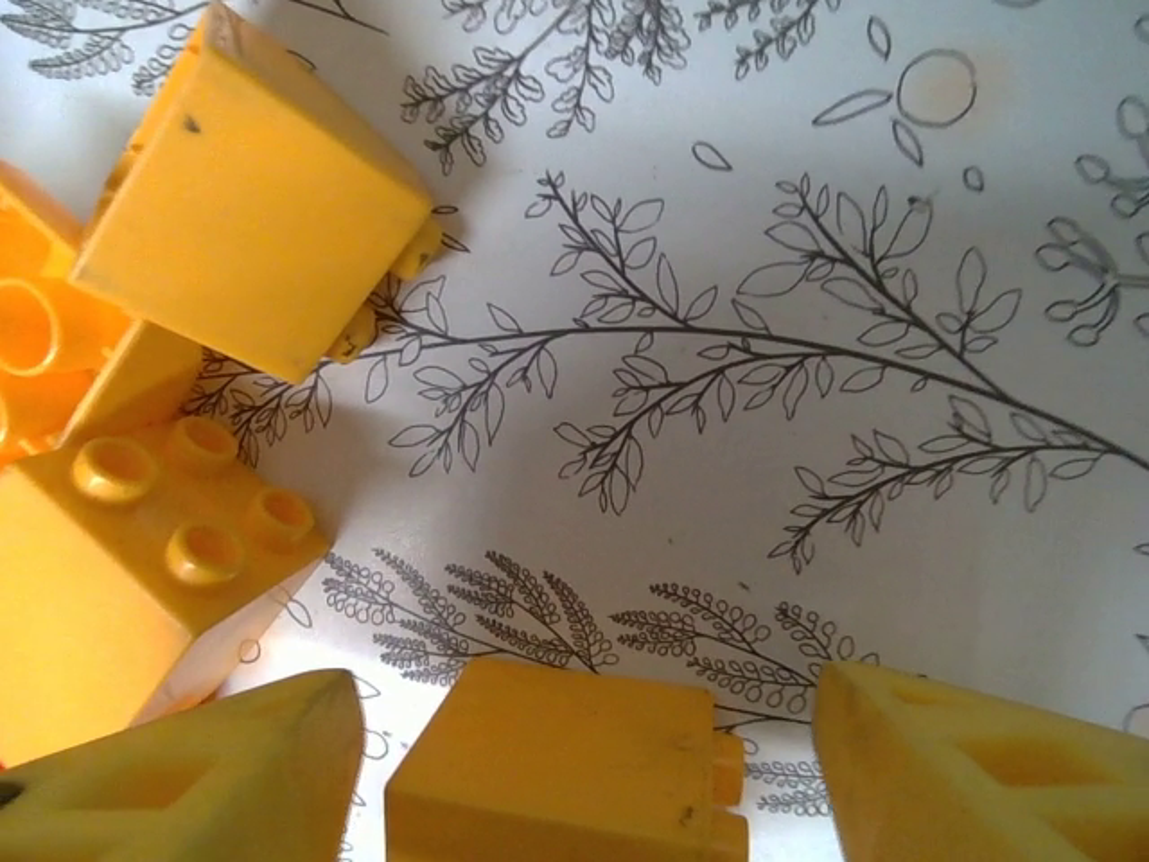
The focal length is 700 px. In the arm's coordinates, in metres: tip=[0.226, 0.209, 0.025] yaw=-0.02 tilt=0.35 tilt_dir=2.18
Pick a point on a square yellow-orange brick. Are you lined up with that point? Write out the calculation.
Square yellow-orange brick: pixel (153, 555)
Spot straight below the gripper: (603, 658)
Gap right in the image ≈ -0.052 m
Gap up in the image ≈ 0.022 m
Image right, in the arm's axes = (cos(yaw), sin(yaw)) = (cos(-0.02), sin(-0.02)) = (1.000, -0.020)
Image up, in the arm's axes = (-sin(yaw), cos(yaw)) = (0.020, 1.000)
Move = gap right · image right + gap up · image up = -0.052 · (1.000, -0.020) + 0.022 · (0.020, 1.000) = (-0.052, 0.023) m
Goal = tip + move = (0.226, 0.209) + (-0.052, 0.023) = (0.174, 0.232) m
Length of the move = √((-0.052)² + 0.023²) = 0.057 m
Lined up (within 0.02 m)? 0.057 ≥ 0.02, so no
